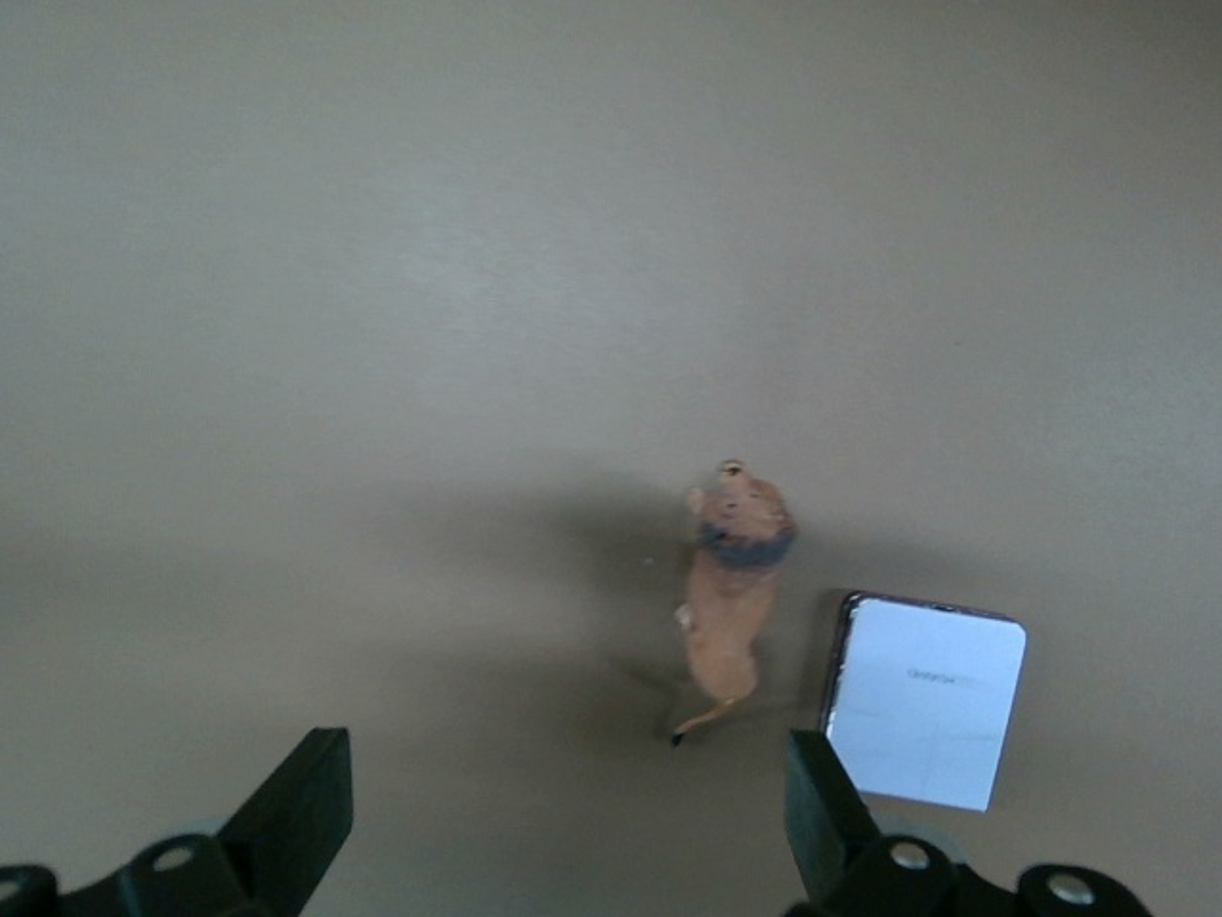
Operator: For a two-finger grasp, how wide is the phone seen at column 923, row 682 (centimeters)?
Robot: 7.5 cm
